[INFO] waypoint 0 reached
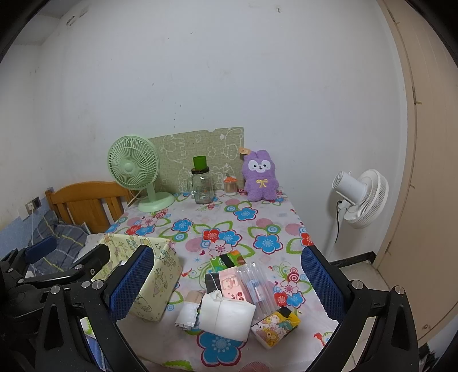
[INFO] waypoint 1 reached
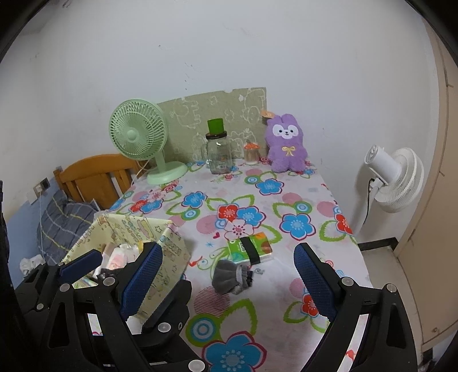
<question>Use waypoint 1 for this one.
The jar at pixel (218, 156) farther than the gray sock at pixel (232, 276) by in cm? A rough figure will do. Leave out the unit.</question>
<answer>33</answer>
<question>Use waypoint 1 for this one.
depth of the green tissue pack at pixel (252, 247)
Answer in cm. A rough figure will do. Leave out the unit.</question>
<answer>30</answer>
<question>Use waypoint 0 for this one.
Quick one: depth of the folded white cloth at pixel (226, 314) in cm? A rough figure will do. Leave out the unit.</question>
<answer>24</answer>
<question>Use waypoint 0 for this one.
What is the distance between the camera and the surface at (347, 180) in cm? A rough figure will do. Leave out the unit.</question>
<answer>62</answer>
